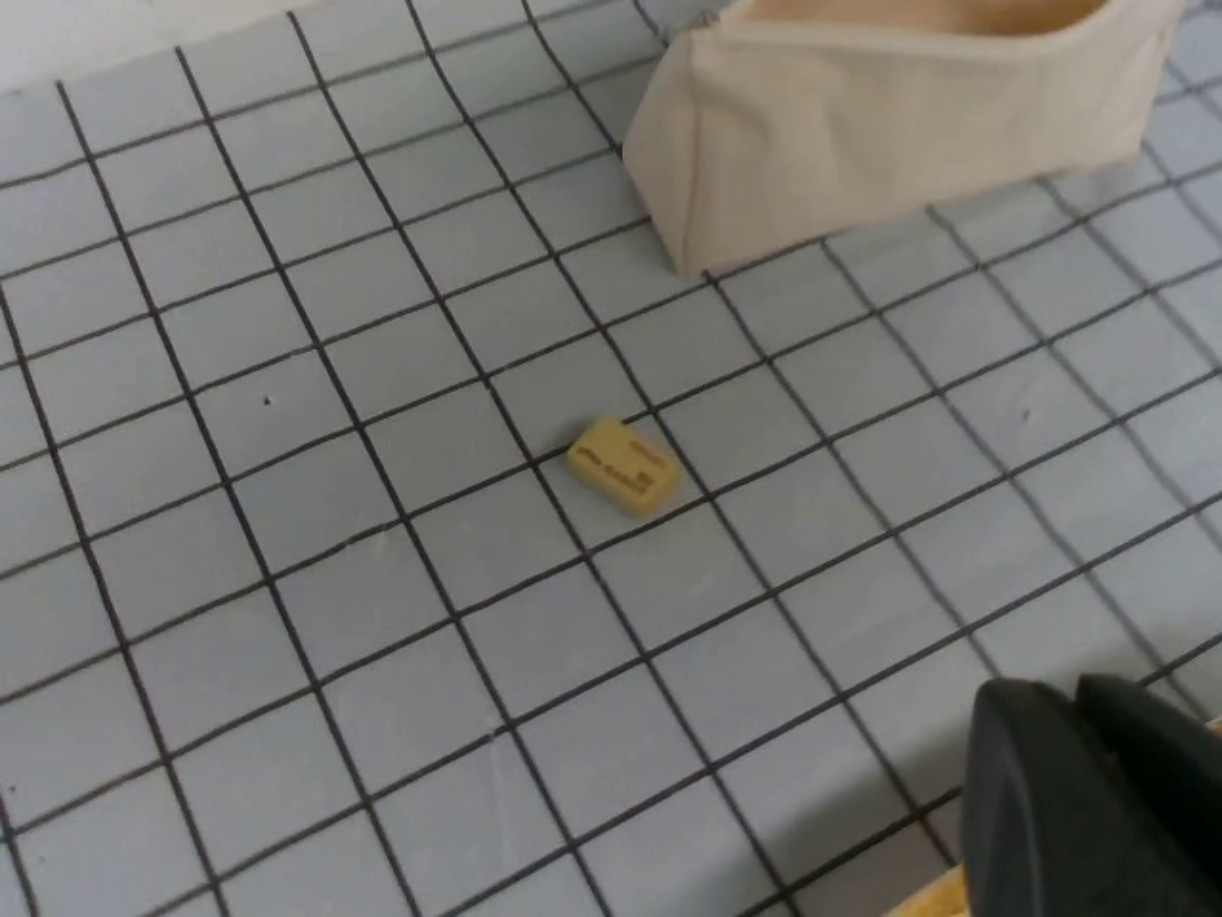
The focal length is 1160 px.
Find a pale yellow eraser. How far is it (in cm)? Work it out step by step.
Position in the image: (613, 459)
Edges: (581, 438), (667, 495)
Size in pixels = sqrt((667 - 581)^2 + (495 - 438)^2) = 103 px
True size: about 3.8 cm
Depth = focal length * true size / size in pixels = 1160 * 3.8 / 103 = 42.8 cm
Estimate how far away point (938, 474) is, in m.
0.437
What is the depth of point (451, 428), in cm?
42.9
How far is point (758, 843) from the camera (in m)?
0.367
